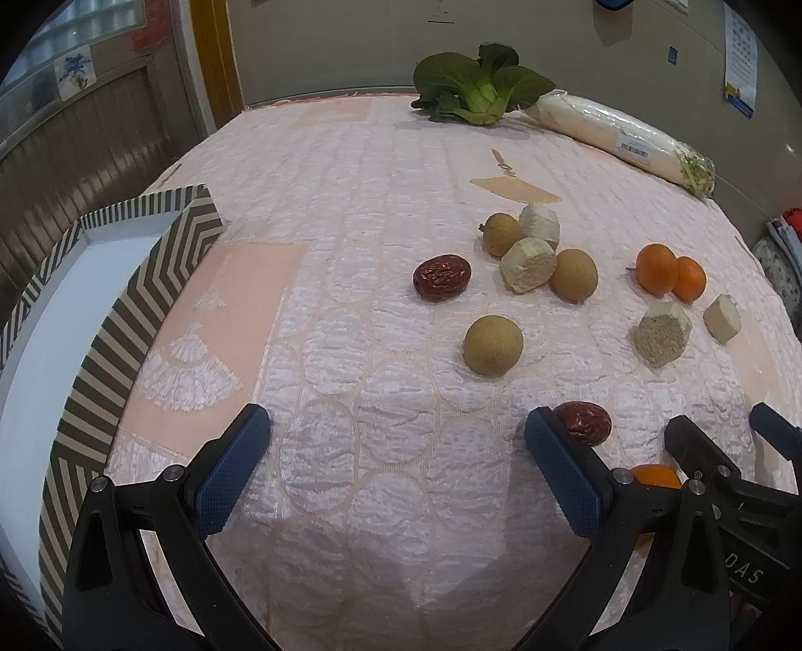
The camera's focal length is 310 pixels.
**What's the physical length of the red date at (444, 276)? Give it in centimeters. Round it.**
3

**In the real world, how wide is the red date at (444, 276)? Give it in centimeters. Round it.**
2

